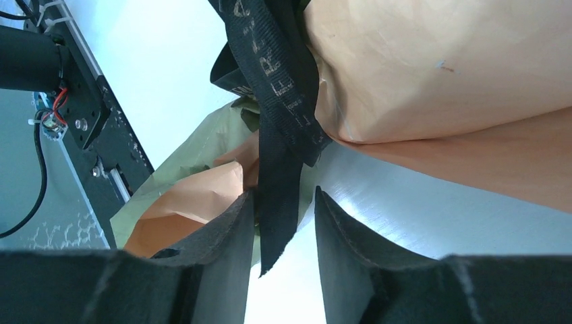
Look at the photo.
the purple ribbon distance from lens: not in frame
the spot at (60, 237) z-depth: 0.39 meters
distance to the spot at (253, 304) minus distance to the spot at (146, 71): -0.04 meters
